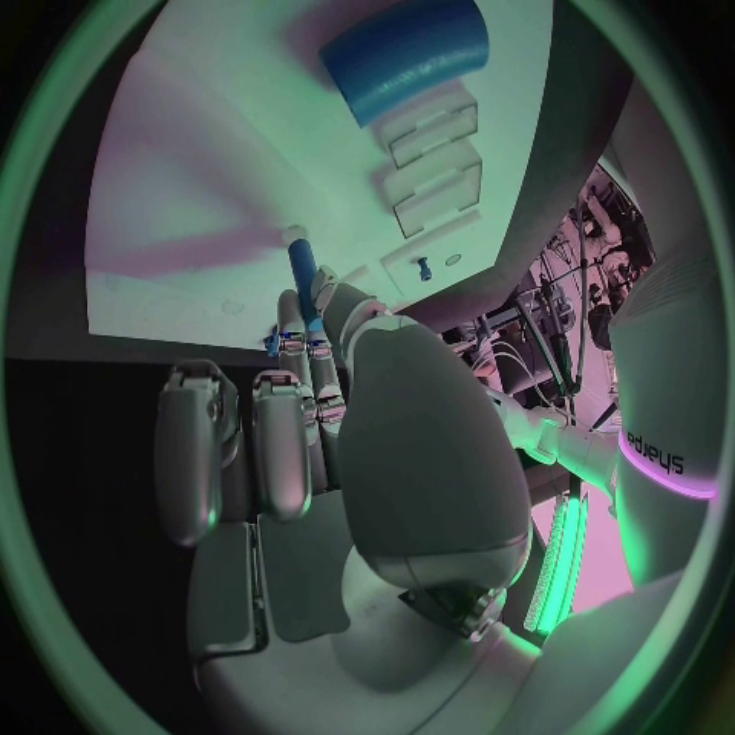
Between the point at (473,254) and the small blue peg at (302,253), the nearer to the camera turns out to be the small blue peg at (302,253).
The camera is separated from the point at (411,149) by 3.6 in.
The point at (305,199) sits 4.5 in from the camera.
